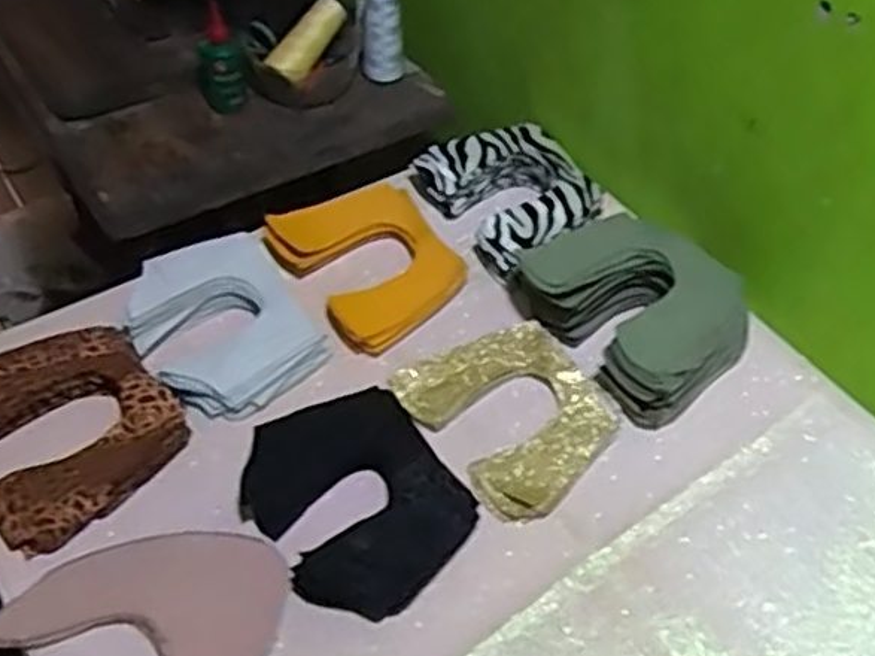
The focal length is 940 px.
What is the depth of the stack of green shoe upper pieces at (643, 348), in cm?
78.9
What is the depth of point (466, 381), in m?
0.725
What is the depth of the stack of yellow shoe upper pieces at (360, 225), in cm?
82.1
